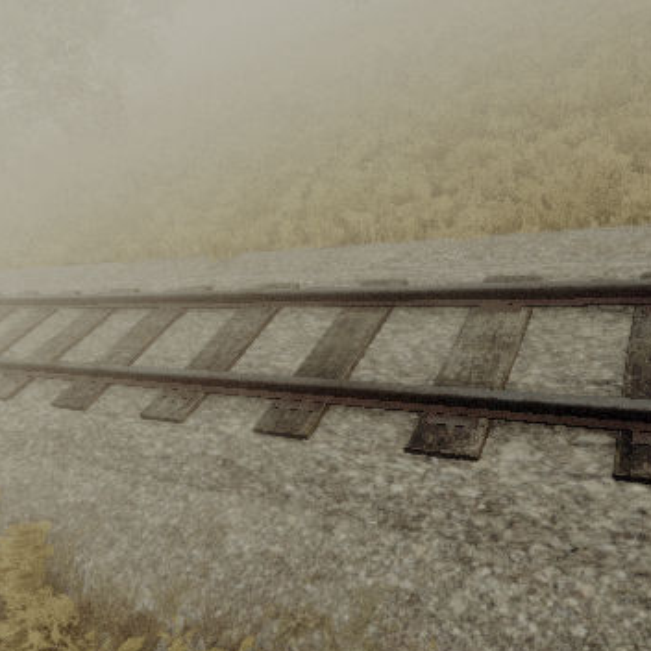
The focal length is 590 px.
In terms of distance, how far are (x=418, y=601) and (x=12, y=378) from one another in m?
5.89

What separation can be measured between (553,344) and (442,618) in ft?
8.40

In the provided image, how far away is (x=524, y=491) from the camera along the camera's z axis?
380 centimetres

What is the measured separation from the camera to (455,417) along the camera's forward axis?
446 centimetres

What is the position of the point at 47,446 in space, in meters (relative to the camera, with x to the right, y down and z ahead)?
(-2.90, 1.27, 5.95)

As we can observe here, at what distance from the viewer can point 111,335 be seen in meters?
7.57

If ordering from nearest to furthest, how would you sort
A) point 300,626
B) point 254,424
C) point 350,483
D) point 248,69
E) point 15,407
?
point 300,626, point 350,483, point 254,424, point 15,407, point 248,69

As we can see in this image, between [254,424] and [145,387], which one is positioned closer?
[254,424]

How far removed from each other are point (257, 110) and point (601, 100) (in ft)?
33.7

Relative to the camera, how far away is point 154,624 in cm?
405

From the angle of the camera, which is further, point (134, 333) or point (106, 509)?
point (134, 333)

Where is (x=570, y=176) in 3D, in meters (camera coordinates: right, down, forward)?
(3.22, -1.92, 8.16)

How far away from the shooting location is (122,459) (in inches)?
213

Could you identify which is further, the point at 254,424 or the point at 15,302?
the point at 15,302

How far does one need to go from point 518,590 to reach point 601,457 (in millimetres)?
1077

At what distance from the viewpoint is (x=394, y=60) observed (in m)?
19.9

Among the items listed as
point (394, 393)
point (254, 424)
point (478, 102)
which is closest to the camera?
point (394, 393)

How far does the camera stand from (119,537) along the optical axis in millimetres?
4606

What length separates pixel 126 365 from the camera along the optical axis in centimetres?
668

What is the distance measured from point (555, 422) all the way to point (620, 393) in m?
0.58

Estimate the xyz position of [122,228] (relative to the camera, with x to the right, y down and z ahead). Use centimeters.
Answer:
(-449, -209, 1318)

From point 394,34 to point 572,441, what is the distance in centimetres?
2466

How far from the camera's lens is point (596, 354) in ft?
15.6
